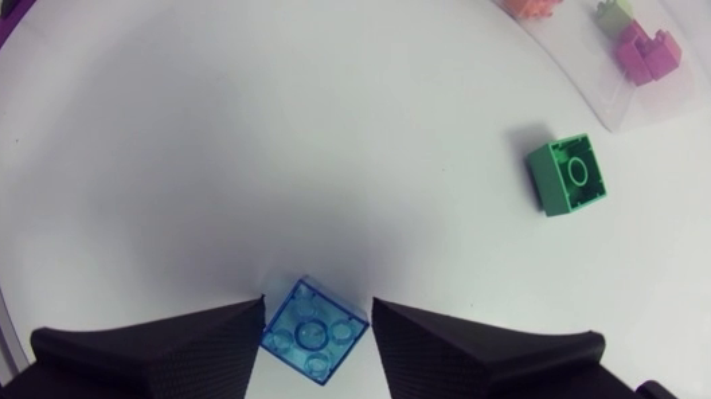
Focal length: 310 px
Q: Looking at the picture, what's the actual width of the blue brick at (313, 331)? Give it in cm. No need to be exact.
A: roughly 3 cm
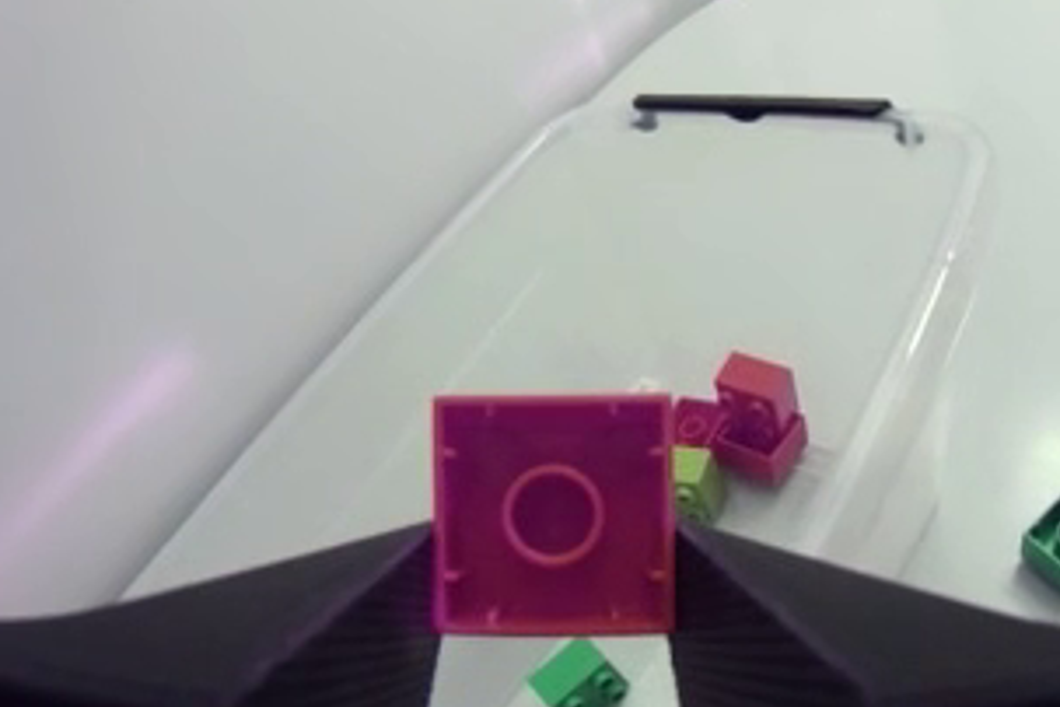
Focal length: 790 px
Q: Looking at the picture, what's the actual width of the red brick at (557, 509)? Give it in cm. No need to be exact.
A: roughly 3 cm
